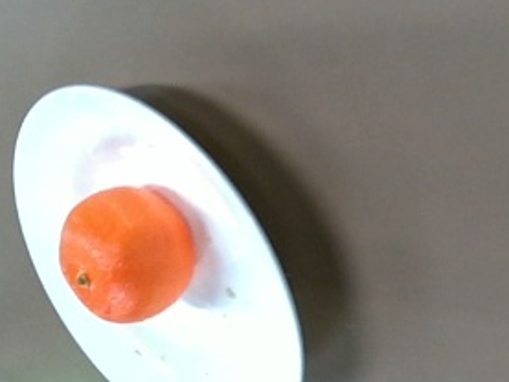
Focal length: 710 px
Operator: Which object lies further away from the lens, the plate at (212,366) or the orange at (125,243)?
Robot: The plate.
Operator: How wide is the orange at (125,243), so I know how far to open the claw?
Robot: 6.7 centimetres.
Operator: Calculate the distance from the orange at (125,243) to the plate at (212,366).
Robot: 11.1 centimetres.
